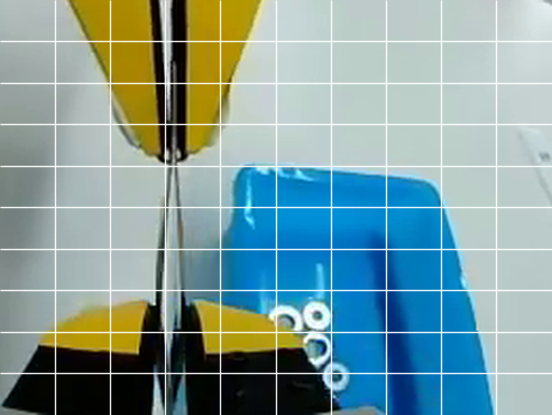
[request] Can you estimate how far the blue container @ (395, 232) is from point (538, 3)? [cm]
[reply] 82.0 centimetres
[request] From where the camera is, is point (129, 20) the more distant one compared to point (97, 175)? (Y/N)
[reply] N
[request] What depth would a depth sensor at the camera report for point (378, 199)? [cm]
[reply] 25.4 centimetres
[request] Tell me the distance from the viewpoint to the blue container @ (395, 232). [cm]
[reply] 27.3 centimetres
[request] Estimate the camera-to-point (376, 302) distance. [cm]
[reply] 26.0 centimetres
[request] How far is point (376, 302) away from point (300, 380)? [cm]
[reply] 18.9 centimetres
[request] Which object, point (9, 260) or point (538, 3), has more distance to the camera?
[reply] Point (538, 3)
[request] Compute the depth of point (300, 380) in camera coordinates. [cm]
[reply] 8.0 centimetres
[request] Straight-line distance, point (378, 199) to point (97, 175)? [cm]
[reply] 16.4 centimetres
